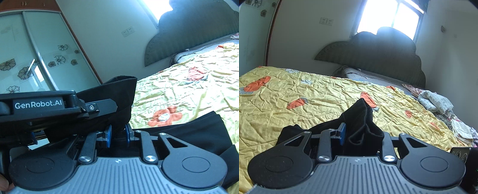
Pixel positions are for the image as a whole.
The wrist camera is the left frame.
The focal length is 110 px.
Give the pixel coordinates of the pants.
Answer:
(119, 96)

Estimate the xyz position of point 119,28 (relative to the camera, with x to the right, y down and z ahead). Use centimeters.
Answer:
(0.9, -99.7, 131.6)

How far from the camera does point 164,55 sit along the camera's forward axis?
1255 millimetres

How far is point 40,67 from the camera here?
0.963 m

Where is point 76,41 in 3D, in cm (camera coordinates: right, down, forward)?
(-69.6, -95.8, 156.4)

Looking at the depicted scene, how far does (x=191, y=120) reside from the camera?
0.677ft

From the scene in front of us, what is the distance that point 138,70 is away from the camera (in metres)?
1.494

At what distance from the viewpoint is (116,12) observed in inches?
47.78

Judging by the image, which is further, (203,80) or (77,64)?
(77,64)

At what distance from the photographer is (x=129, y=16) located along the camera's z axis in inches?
46.98

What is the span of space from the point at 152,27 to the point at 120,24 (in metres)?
0.435

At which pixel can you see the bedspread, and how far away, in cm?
(186,89), 32.6 cm

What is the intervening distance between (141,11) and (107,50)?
0.765 meters

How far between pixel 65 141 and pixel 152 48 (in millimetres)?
1460

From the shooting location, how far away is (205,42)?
93.9 centimetres

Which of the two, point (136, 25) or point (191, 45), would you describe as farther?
point (136, 25)

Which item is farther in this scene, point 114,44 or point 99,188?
point 114,44

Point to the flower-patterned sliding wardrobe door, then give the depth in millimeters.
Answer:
(44, 56), 1019 millimeters

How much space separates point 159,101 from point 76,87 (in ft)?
3.860

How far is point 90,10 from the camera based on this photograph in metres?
1.285
